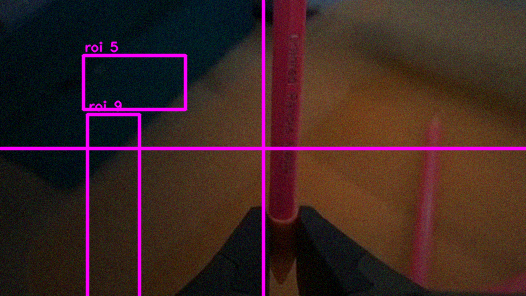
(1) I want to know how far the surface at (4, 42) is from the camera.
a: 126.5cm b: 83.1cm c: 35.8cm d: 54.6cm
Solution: c
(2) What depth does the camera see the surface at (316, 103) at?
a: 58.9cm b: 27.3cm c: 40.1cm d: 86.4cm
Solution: b
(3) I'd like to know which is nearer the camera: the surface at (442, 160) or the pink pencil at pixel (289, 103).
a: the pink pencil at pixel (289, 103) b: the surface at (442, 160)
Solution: a
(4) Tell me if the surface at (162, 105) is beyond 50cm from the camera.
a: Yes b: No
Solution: b
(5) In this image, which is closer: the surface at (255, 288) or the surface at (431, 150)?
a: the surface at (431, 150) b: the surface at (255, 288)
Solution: b
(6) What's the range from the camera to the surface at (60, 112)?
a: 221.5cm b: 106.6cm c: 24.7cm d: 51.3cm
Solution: c
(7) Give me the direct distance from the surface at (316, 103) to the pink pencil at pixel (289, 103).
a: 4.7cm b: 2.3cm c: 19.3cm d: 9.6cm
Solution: c
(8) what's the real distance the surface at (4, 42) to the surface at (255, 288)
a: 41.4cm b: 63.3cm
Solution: a
